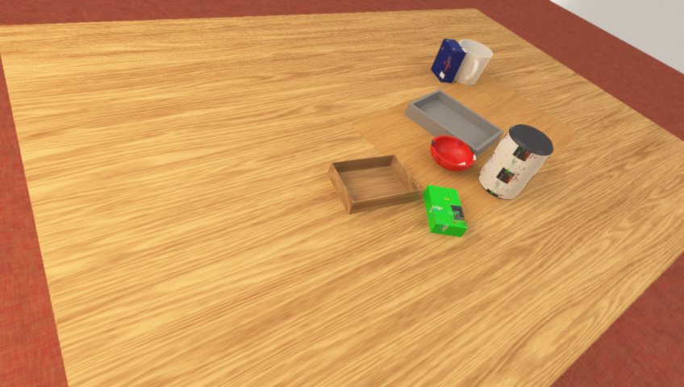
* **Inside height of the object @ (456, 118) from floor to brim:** 0.02 m
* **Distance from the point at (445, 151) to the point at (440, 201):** 0.15 m
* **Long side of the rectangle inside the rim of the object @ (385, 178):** 0.11 m
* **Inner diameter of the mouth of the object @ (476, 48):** 0.08 m
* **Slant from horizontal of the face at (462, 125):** 0°
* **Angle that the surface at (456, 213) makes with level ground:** 0°
